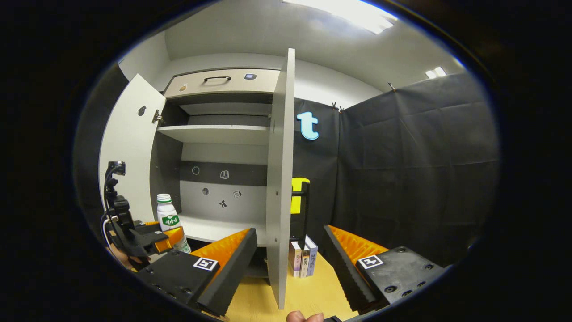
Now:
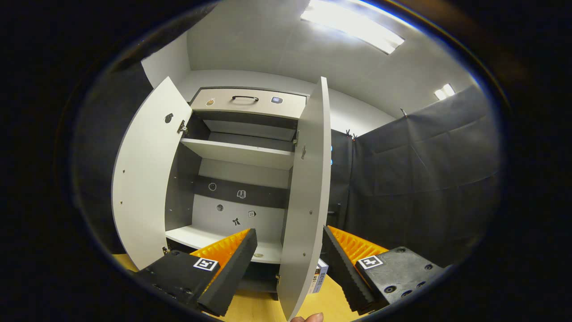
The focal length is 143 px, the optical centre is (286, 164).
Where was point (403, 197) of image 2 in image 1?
[393, 171]
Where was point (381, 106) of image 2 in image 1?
[369, 81]
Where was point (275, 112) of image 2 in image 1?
[249, 89]
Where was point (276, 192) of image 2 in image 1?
[258, 169]
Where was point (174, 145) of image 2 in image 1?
[150, 135]
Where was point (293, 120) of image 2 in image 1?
[268, 95]
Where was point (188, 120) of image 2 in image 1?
[163, 109]
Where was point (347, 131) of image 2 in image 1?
[333, 104]
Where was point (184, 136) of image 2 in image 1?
[160, 124]
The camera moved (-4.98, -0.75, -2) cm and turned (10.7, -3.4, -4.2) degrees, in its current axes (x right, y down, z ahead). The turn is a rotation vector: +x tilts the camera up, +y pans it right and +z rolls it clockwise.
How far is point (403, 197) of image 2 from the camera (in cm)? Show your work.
In image 1: (393, 171)
Lens distortion: too large to triangulate
Depth by eye ≈ 68.1 cm
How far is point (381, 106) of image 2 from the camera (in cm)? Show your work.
In image 1: (369, 81)
Lens distortion: too large to triangulate
Depth by eye ≈ 236.7 cm
